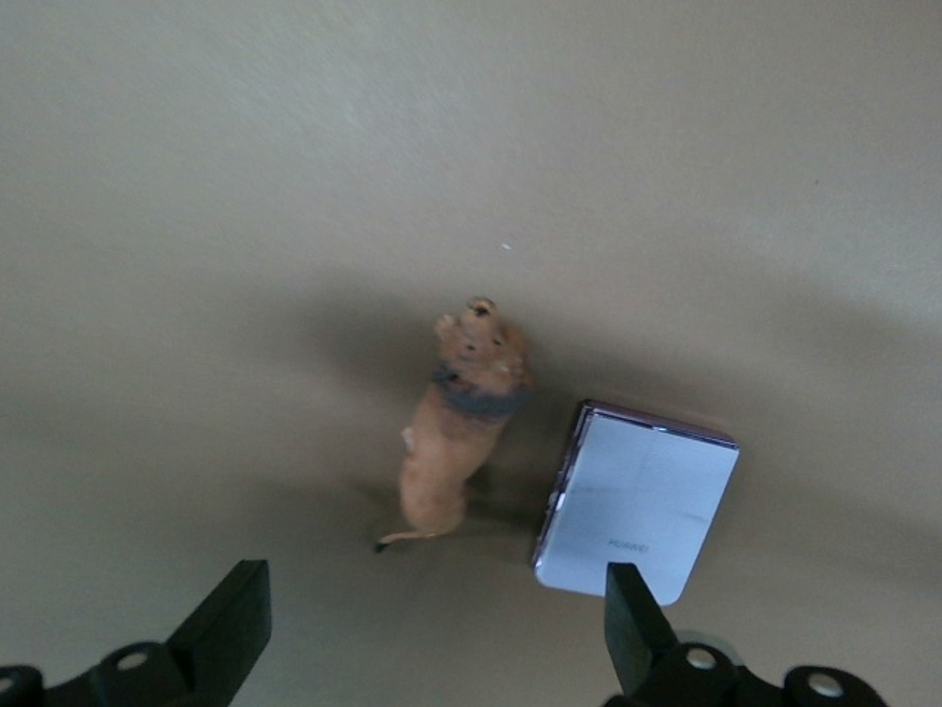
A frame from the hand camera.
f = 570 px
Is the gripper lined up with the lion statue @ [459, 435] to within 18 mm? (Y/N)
N
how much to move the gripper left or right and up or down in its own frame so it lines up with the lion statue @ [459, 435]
The gripper should go 0.5 cm right and 3.3 cm up.
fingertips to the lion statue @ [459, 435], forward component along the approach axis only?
Estimated 3.5 cm.
